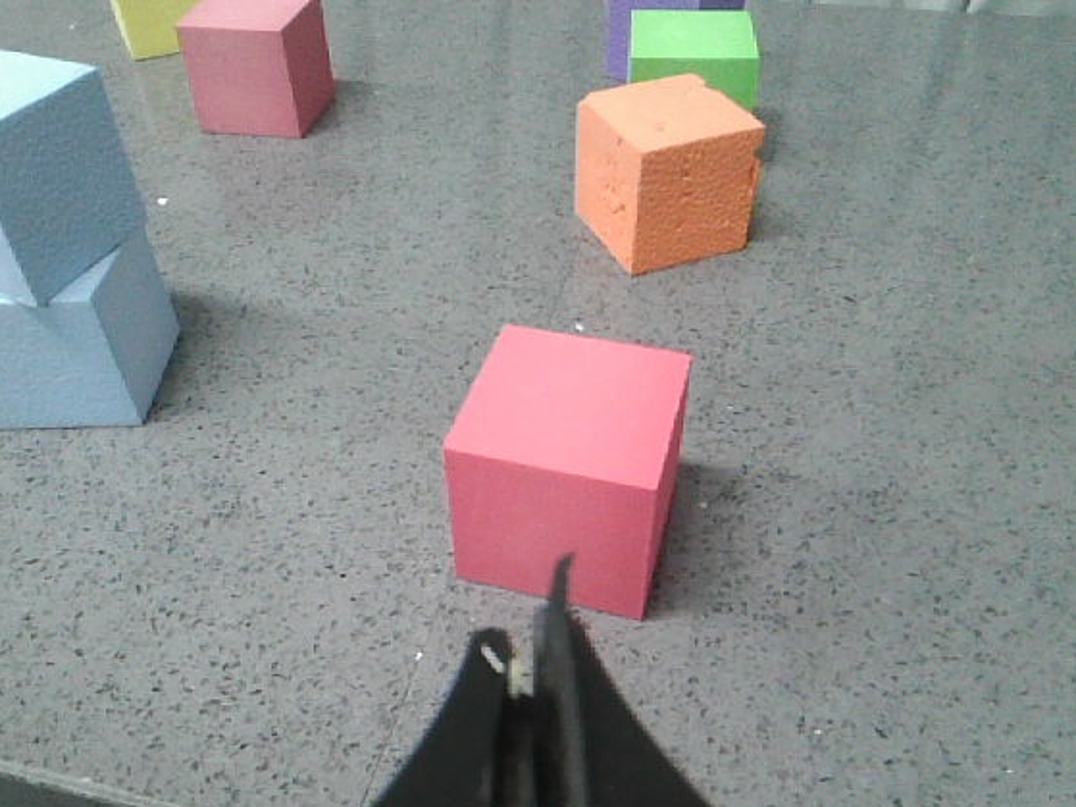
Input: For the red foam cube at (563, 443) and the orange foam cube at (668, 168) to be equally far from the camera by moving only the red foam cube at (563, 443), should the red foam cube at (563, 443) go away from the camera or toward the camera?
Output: away from the camera
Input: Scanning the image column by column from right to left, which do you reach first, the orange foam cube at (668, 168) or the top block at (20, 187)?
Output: the orange foam cube
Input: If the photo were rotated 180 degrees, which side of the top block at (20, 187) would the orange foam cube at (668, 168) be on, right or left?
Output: left
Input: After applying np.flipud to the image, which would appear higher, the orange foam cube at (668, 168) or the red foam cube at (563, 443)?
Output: the red foam cube
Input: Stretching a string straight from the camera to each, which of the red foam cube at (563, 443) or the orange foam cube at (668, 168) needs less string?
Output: the red foam cube
